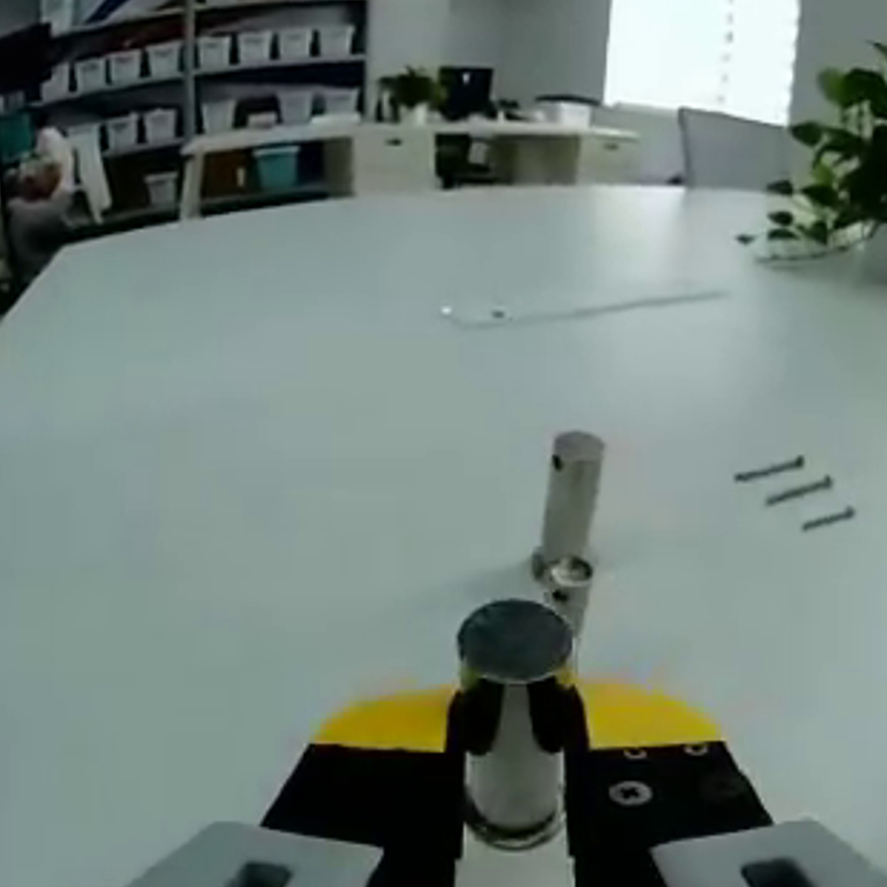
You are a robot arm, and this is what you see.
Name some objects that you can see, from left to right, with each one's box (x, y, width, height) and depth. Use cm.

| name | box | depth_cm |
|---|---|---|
| white storage bin | [103, 114, 37, 38] | 387.3 |
| white desk | [180, 117, 458, 103] | 259.4 |
| white storage bin | [197, 34, 35, 38] | 380.8 |
| white storage bin | [237, 29, 38, 37] | 390.3 |
| blue bin | [252, 146, 48, 49] | 435.3 |
| white storage bin | [278, 26, 37, 34] | 402.4 |
| white storage bin | [278, 89, 40, 37] | 429.9 |
| green potted plant | [381, 66, 63, 57] | 291.9 |
| gray office chair | [678, 109, 112, 83] | 132.8 |

